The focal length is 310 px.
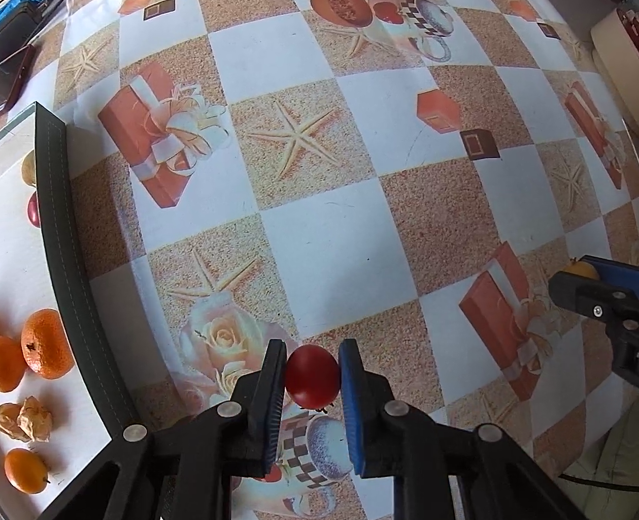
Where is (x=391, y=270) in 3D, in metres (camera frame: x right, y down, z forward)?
(0.035, 0.005, 0.150)

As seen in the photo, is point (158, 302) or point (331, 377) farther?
point (158, 302)

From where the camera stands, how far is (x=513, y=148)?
16.2 centimetres

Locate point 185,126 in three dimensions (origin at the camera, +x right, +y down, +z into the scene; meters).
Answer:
(-0.071, -0.072, 0.144)

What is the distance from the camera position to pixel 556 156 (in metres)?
0.165

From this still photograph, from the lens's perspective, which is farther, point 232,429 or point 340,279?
point 340,279

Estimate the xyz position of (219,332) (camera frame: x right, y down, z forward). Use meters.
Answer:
(-0.047, 0.034, 0.139)

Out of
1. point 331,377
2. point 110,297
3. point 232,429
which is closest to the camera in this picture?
point 232,429

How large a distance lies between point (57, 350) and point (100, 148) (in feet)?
0.374

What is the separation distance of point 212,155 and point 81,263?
0.093 meters

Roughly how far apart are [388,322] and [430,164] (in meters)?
0.086

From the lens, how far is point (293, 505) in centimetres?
13.5

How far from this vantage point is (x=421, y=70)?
159 mm

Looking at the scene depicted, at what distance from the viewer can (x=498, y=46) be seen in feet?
0.552

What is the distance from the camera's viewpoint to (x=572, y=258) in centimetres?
16.2

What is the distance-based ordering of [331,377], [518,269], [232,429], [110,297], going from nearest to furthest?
[232,429], [331,377], [110,297], [518,269]

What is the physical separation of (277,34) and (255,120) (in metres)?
0.066

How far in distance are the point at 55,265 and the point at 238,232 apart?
0.308ft

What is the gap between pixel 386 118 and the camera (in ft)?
0.507

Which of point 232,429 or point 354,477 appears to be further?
point 354,477

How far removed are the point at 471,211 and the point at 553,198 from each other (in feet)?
0.246

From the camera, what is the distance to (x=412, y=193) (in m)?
0.153

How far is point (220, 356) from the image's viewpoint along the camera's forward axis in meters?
0.139
